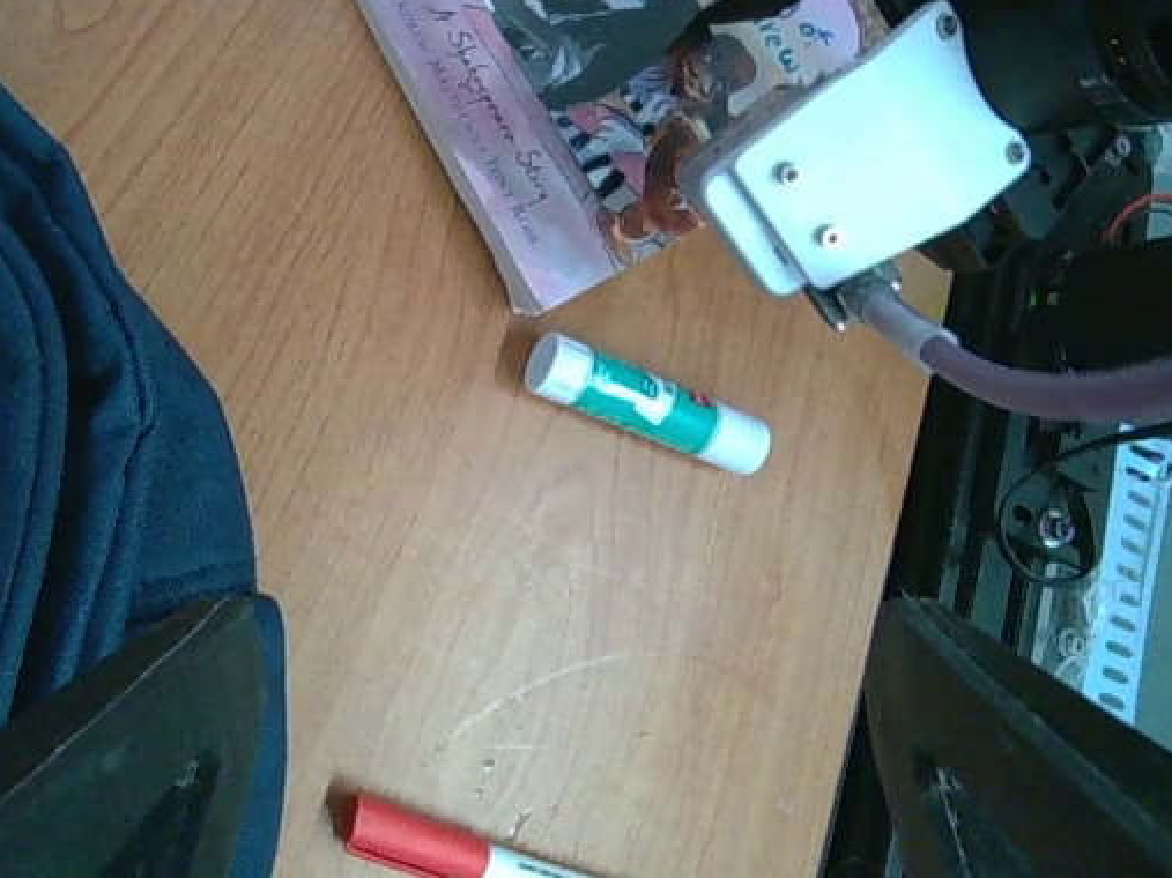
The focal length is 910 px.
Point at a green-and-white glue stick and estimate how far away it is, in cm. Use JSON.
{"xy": [648, 400], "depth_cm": 27.5}
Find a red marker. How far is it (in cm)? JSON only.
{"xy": [435, 844], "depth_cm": 23.9}
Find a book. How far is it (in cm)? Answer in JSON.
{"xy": [569, 49], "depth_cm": 29.3}
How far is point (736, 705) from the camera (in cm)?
29.8
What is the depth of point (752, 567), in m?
0.308
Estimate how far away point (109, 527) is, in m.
0.175
